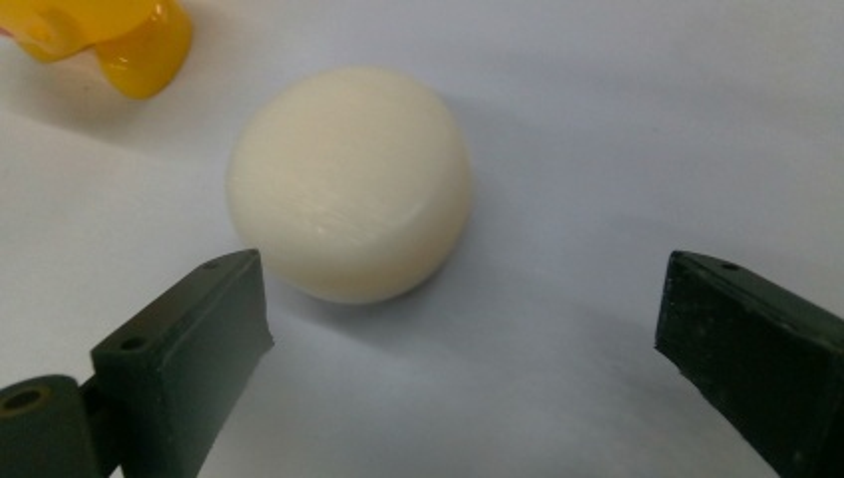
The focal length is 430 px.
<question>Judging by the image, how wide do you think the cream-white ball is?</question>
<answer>0.062 m</answer>
